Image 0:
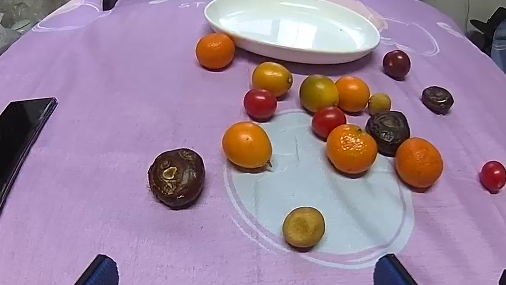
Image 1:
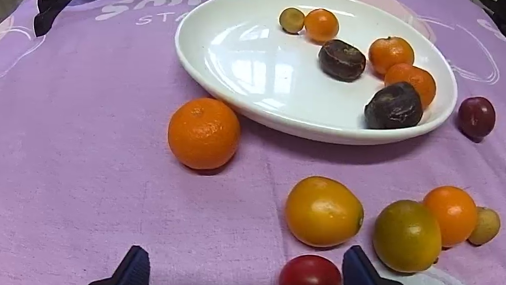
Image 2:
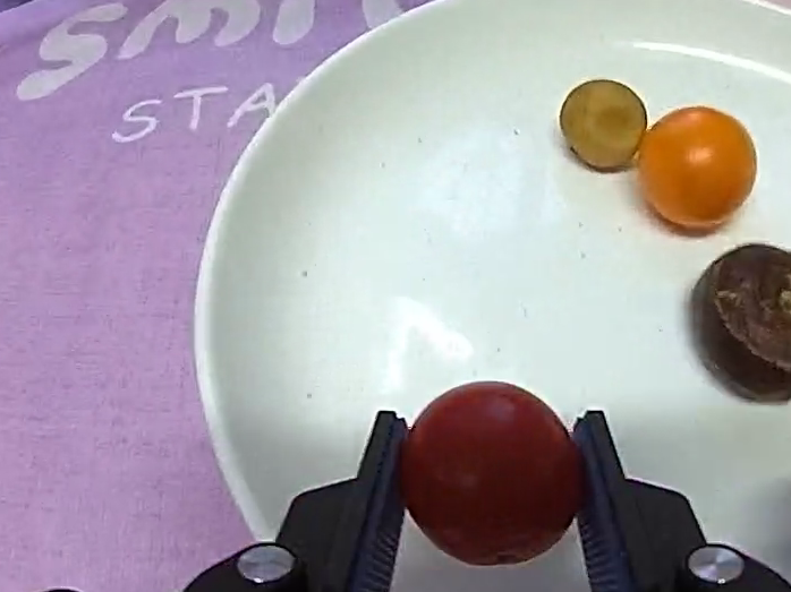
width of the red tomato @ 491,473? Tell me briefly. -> The red tomato @ 491,473 has a width of 2.8 centimetres.
